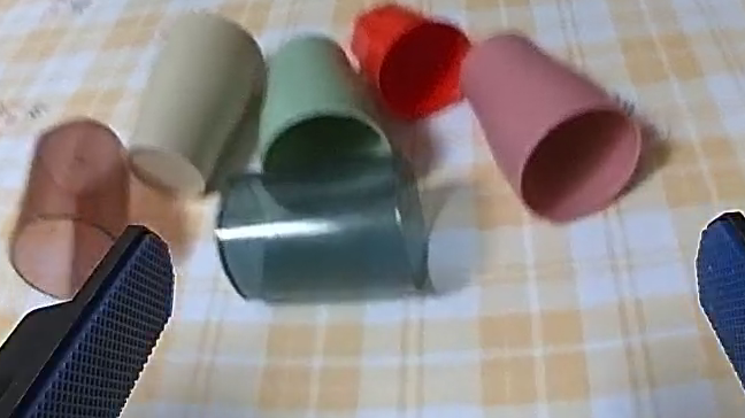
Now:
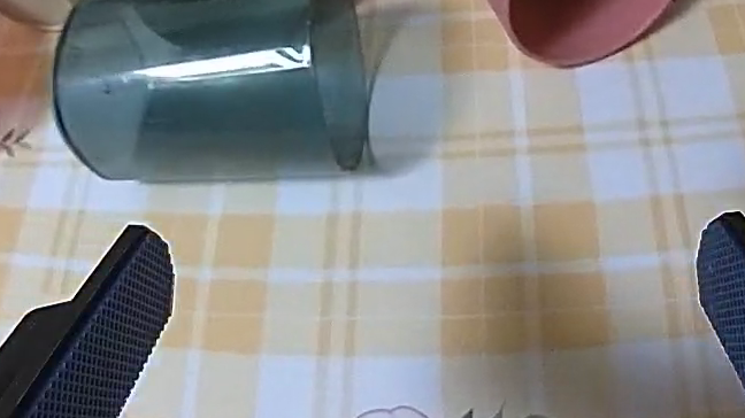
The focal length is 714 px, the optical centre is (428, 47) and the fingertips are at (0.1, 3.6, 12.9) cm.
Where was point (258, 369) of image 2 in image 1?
out of view
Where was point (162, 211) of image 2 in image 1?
[283, 322]
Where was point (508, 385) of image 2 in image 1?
out of view
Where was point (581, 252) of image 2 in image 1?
[571, 339]
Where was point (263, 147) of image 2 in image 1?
[357, 278]
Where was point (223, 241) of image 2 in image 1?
[328, 340]
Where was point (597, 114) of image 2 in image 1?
[582, 252]
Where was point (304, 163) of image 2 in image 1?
[385, 288]
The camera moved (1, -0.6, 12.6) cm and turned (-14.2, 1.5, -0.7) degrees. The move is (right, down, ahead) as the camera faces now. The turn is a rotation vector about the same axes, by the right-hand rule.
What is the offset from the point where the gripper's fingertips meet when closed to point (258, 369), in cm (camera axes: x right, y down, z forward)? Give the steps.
Match in image 1: out of view, so can't triangulate
Estimated depth: about 20.1 cm
Right of the camera: about -5.3 cm
Down from the camera: about 10.0 cm
From the fingertips = (right, down, depth) - fingertips = (-5.3, 10.0, 20.1) - (0.1, 3.6, 12.9) = (-5.4, 6.4, 7.2) cm
Would closing now pinch that exact spot? no
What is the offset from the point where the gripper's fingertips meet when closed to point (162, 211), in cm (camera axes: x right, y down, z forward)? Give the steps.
Match in image 1: (283, 322)
Lens distortion: significant, but it mostly cancels in the depth
Without the rotation = (283, 322) rotated by (14.2, -1.5, 0.7) degrees = (271, 132)
Parallax in x = 271 - 162 = 109 px
Pixels from centre = 271 - 428 = -157 px
Depth = (focal length * move right - pixels from centre * move ahead) / parallax = (714 * 1 - (-157) * 12.6) / 109 = (714 - (-1978.2)) / 109 = 2692.2 / 109 = 24.7 cm
Right of the camera: about -9.9 cm
Down from the camera: about 6.1 cm
From the fingertips = (right, down, depth) - fingertips = (-9.9, 6.1, 24.7) - (0.1, 3.6, 12.9) = (-10.0, 2.5, 11.8) cm
Would closing now pinch that exact spot? no
